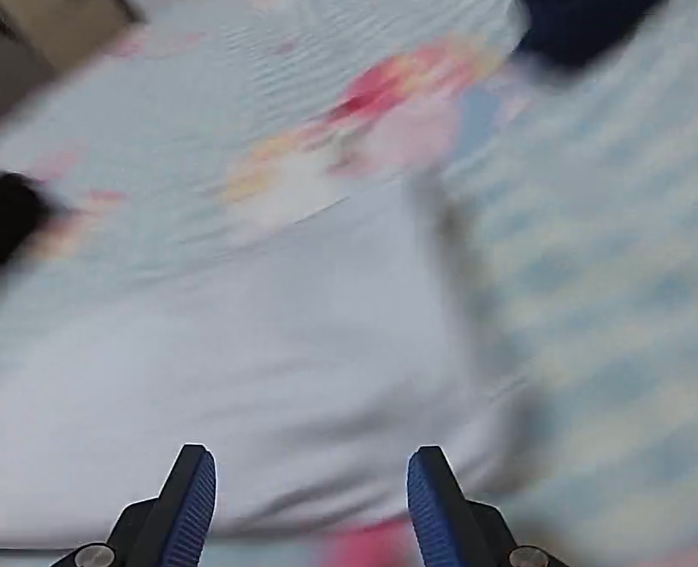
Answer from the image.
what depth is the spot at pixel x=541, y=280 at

around 15.1 cm

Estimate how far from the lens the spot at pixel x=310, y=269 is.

around 18.4 cm

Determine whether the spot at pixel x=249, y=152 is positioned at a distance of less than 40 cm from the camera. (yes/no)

yes

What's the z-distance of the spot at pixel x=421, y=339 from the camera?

around 15.3 cm

